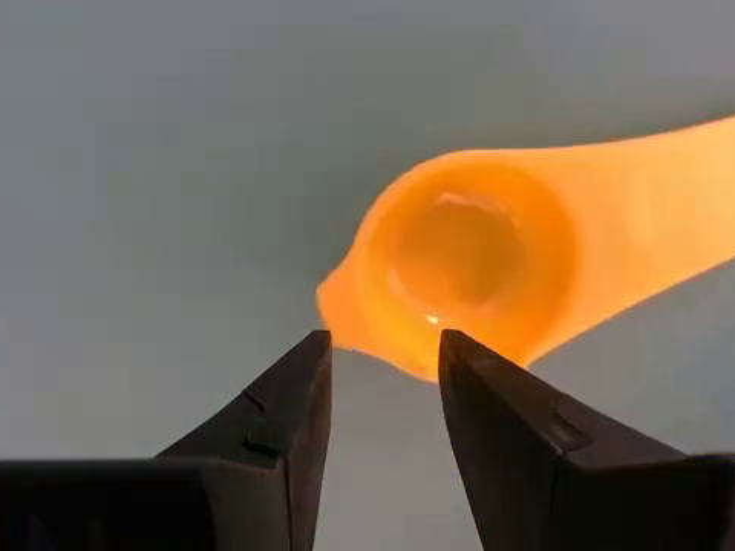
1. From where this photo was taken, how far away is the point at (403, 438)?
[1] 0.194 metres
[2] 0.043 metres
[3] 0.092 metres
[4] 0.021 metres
[1] 0.194 metres
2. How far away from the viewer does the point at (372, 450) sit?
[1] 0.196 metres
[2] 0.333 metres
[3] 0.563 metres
[1] 0.196 metres
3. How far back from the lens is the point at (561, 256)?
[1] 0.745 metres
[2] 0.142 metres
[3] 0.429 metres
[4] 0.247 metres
[2] 0.142 metres
